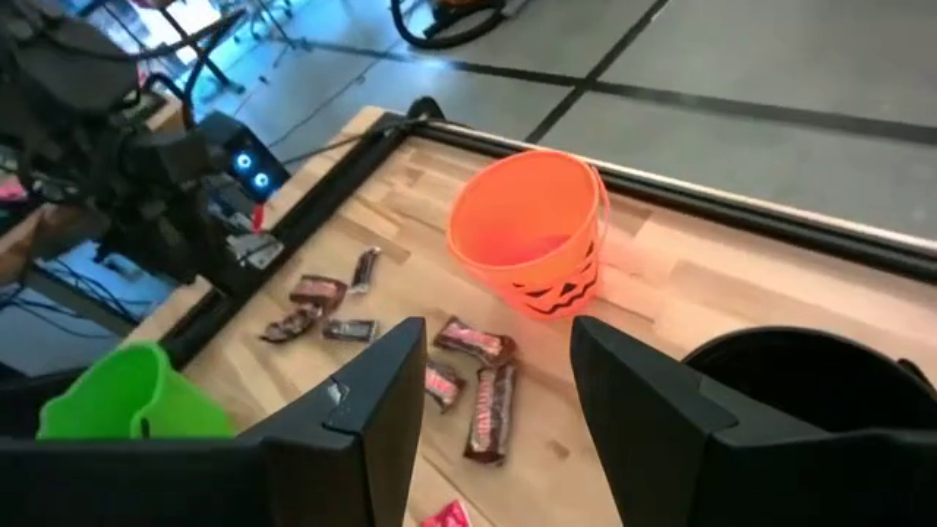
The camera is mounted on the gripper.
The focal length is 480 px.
In the tool frame, the up-or-down offset from the tool line to the reddish-brown candy bar @ <444, 385> is 0.22 meters down.
From the viewpoint of this photo, the reddish-brown candy bar @ <444, 385> is 0.47 meters away.
Ignoring sideways offset, the brown candy bar @ <486, 445> is ahead of the fingertips along the gripper's pointing direction by 0.24 meters.
